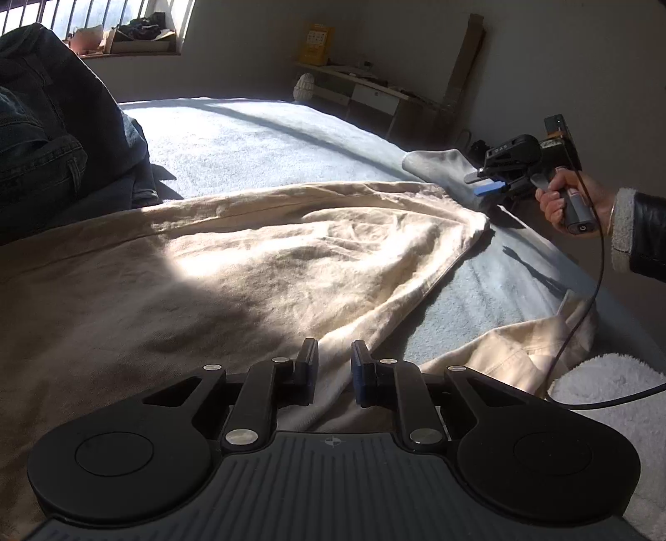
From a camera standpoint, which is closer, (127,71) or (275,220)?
(275,220)

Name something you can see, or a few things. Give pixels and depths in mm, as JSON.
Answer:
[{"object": "grey-blue bed", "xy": [250, 138], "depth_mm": 580}]

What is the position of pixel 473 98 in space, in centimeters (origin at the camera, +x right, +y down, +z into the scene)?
(76.5, -96.7, 139.6)

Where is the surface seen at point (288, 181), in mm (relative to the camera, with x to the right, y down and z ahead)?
(-69, -140, 453)

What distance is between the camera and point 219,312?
22.1 centimetres

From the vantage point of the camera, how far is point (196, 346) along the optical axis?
19.0 cm

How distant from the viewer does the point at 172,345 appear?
0.600ft

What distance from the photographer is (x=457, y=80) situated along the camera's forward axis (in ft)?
4.564

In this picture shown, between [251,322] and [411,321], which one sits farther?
[411,321]

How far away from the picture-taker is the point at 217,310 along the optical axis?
221mm

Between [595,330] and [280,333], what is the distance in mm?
450

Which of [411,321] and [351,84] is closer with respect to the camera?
[411,321]

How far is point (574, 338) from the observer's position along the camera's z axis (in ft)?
1.073

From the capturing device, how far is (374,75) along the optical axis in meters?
1.596

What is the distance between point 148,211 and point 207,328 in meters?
0.147

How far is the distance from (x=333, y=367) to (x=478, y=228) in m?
0.421

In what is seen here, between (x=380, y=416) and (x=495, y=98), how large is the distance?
174.7 centimetres

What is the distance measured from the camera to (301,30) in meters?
1.426
